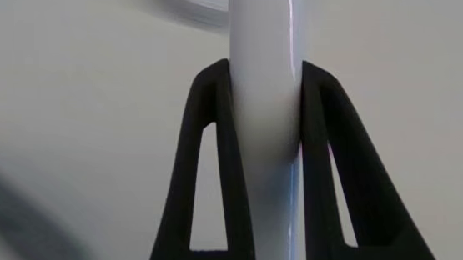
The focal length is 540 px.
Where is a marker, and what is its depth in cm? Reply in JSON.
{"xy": [266, 7], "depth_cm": 11.2}
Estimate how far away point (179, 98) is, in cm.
27.5
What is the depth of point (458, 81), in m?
0.293
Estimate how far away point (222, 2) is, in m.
0.247
